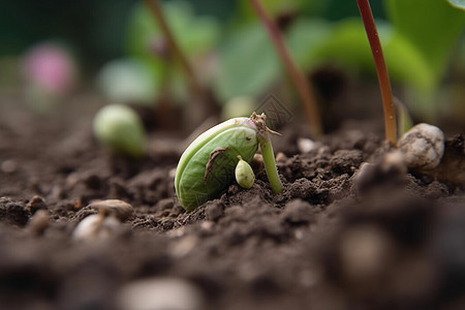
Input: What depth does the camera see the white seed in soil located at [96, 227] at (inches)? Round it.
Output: approximately 5 inches
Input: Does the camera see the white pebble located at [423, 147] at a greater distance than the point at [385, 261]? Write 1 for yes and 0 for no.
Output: 1
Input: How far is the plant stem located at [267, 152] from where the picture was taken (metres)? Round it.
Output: approximately 0.14 metres
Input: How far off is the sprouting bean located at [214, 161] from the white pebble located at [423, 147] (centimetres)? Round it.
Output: approximately 4 centimetres
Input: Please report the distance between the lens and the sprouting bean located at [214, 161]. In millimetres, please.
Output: approximately 142 millimetres
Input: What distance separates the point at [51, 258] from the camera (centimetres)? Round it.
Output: approximately 11 centimetres
